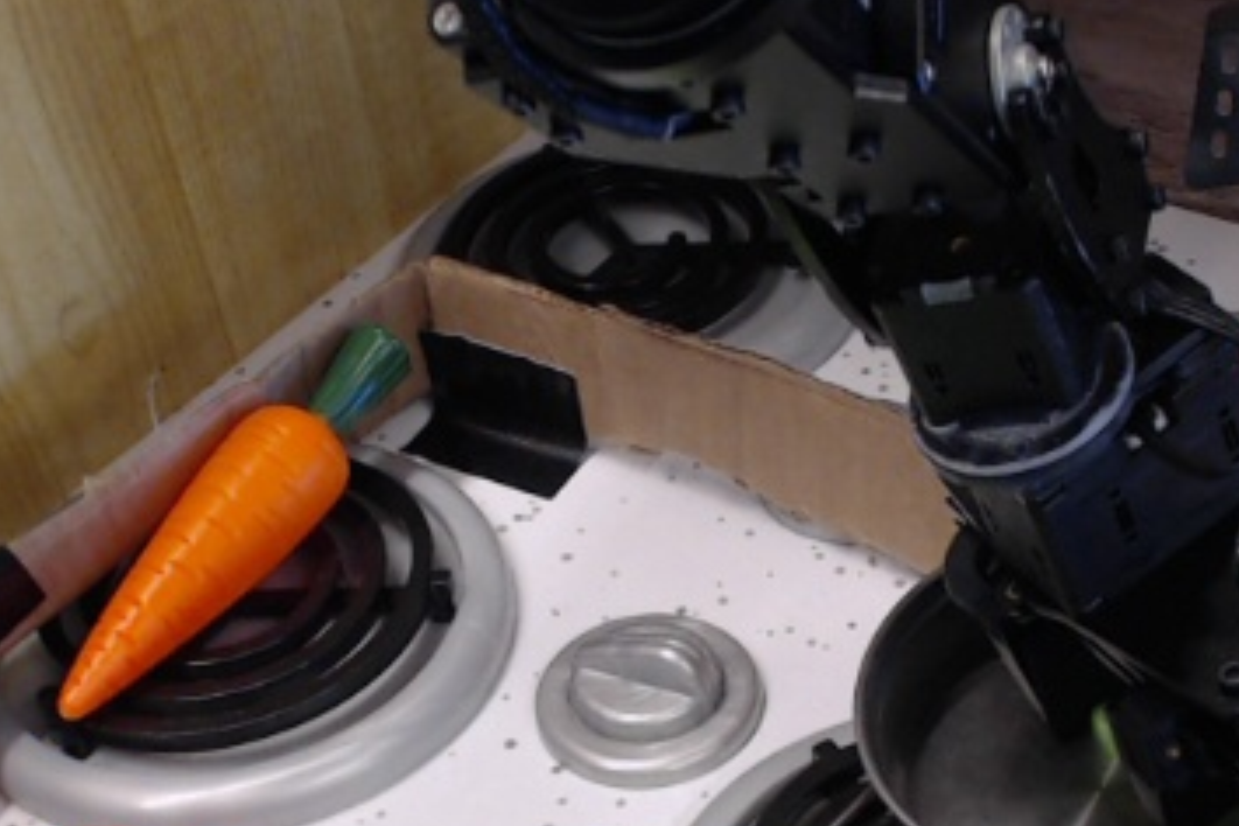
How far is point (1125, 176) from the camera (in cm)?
34.4
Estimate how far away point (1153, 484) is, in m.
0.372
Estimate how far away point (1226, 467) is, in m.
0.379
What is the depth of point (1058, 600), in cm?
38.5
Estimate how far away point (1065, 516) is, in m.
0.365
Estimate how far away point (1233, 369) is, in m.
0.365
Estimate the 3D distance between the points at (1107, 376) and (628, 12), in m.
0.137
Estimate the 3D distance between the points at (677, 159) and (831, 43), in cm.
3.7
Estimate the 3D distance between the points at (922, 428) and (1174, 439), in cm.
4.4
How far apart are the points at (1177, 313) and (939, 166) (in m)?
0.078
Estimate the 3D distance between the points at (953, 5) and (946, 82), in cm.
1.1
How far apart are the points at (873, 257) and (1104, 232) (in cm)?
3.7
